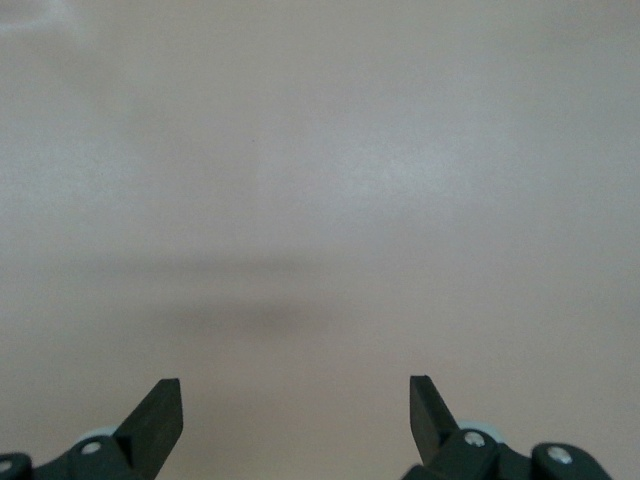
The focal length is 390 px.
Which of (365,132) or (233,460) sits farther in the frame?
(233,460)

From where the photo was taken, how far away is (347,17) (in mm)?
592

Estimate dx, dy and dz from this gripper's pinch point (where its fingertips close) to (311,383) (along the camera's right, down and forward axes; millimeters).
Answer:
(-7, 176, 478)

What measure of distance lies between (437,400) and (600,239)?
0.625m

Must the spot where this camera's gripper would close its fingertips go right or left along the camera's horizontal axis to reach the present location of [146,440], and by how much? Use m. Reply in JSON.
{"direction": "left", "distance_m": 0.044}

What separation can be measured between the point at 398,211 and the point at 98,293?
0.514 metres

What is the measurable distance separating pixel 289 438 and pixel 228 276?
0.294 meters

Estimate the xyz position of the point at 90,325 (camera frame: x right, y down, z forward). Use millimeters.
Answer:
(-391, 142, 648)

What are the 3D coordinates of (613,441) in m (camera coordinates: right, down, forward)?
(0.478, 0.328, 0.631)

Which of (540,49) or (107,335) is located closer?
(540,49)

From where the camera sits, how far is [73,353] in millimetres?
653

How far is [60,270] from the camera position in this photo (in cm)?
64.2

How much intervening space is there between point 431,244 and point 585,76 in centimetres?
34.5

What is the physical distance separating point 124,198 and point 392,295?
0.463 m

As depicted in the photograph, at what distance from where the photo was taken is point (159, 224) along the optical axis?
62.9 centimetres

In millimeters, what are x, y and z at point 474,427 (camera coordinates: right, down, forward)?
(250, 306, 632)

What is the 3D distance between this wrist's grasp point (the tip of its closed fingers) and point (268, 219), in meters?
0.474

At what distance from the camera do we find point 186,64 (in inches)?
23.88

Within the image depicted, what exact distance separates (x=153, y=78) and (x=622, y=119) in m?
0.733

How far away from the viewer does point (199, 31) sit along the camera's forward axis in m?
0.602

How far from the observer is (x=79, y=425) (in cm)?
66.2

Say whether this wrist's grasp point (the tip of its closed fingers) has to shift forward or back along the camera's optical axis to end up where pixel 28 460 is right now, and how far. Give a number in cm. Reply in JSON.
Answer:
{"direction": "back", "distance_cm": 6.2}

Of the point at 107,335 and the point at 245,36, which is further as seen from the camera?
the point at 107,335

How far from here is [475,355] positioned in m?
0.627

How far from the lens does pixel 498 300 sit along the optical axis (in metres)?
0.618
